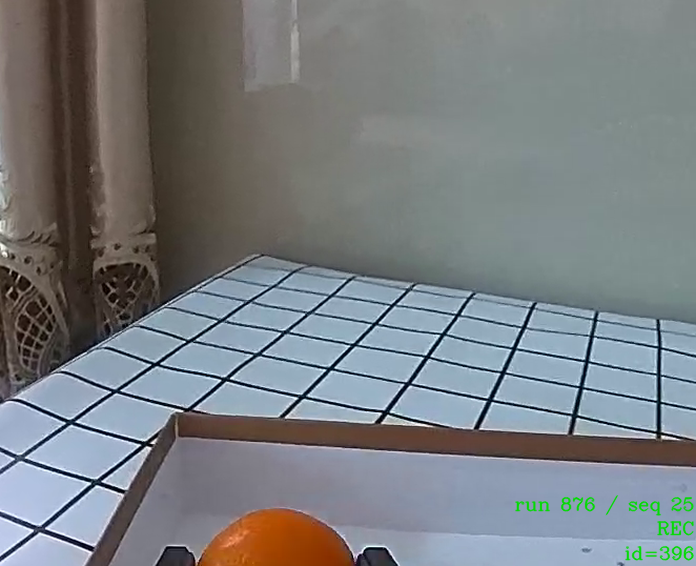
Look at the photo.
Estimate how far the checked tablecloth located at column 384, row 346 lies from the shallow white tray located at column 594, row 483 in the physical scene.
22.0 cm
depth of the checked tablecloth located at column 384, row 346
49.3 cm
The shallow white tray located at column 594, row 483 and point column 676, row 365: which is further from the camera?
point column 676, row 365
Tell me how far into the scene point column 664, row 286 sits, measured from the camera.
56.9 cm
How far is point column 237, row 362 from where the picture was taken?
46.1 cm
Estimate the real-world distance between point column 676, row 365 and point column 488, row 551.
25.3 cm
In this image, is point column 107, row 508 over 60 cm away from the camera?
no
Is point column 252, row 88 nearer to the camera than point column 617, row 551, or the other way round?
point column 617, row 551
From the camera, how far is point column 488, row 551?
28.7 cm
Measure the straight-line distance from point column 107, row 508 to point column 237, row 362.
16.2 cm
